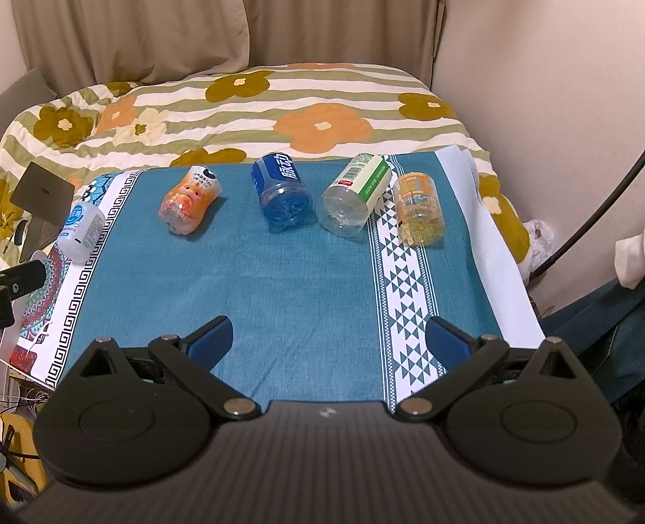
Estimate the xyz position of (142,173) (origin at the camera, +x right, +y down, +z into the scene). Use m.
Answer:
(-0.339, -0.144, 0.466)

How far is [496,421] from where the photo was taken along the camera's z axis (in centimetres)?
4.7

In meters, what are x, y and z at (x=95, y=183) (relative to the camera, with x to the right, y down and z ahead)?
(-0.463, -0.137, 0.460)

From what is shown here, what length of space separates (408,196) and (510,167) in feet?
2.116

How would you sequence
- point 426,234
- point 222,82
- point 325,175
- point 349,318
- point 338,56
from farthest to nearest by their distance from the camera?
point 338,56, point 222,82, point 325,175, point 426,234, point 349,318

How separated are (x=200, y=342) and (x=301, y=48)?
1441mm

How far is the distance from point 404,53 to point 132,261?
138.0cm

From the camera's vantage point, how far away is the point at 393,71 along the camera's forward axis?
1129 millimetres

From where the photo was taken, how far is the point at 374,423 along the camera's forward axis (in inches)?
2.05

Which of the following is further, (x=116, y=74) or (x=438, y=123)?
(x=116, y=74)

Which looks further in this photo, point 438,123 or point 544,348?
point 438,123

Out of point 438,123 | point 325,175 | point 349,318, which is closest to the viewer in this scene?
point 349,318

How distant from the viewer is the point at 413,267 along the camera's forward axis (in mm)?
350

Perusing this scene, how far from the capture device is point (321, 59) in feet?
3.944

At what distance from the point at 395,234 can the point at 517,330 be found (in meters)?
0.195

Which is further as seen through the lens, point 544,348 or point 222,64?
point 222,64

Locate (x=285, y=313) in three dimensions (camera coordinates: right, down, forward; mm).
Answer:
(-44, 67, 320)

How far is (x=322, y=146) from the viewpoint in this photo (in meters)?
0.780

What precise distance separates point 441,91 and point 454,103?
0.123 meters

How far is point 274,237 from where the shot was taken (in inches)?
14.99

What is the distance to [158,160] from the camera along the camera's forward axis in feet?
2.636

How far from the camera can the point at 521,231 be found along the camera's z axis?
57.9 cm

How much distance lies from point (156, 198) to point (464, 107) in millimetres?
1047
